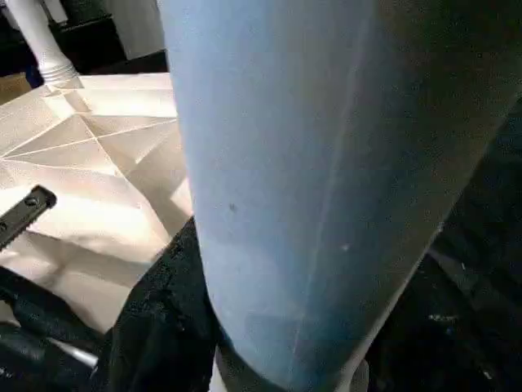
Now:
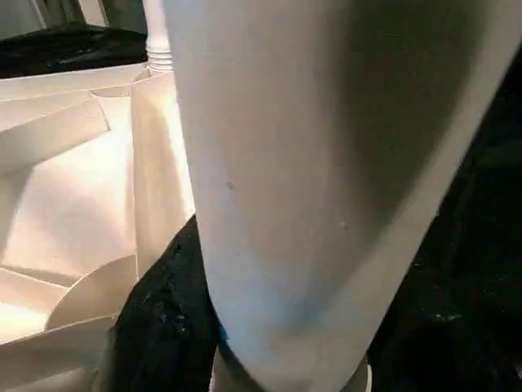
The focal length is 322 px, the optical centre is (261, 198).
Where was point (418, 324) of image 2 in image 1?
on the gripper
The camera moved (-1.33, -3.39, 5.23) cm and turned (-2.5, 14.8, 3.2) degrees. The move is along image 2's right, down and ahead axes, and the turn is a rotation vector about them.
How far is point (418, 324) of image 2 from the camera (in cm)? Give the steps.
Same point in image 1: it moves with the camera, so can't triangulate
Depth by eye ≈ 6.4 cm
